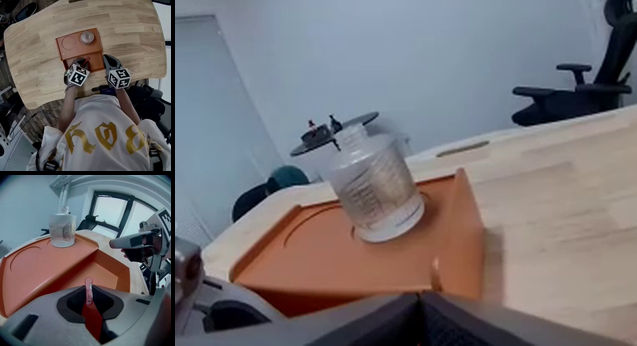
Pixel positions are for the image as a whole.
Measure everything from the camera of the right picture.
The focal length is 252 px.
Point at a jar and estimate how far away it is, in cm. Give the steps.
Location: (371, 177)
Endpoints: (339, 200), (406, 165)
Size in the image = sqrt((406 - 339)**2 + (200 - 165)**2) = 76 px
True size ~ 6.2 cm
Distance from the camera = focal length * true size / size in the image = 252 * 6.2 / 76 = 20.6 cm
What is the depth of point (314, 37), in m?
2.033
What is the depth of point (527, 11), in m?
1.616
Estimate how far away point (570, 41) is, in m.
1.625
